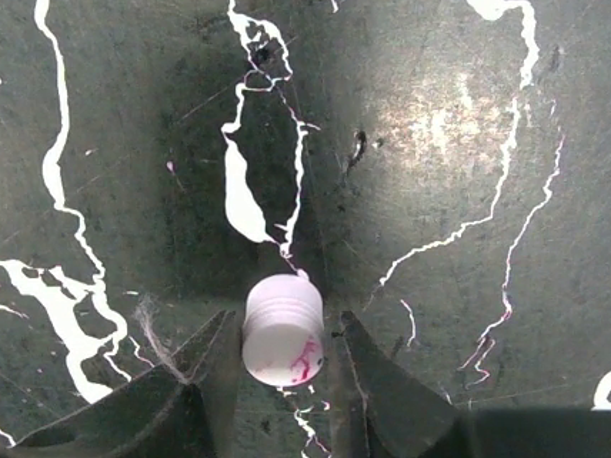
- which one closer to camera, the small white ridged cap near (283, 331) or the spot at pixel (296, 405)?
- I'd say the small white ridged cap near (283, 331).
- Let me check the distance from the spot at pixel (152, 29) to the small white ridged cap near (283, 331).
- It's about 7.1 cm.
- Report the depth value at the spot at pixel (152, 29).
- It's 13.1 cm away.
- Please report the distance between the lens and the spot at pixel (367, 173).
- Approximately 14.7 cm.
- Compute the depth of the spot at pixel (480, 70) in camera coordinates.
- 13.6 cm or so.
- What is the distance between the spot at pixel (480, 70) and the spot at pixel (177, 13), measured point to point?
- Somewhere around 6.6 cm.
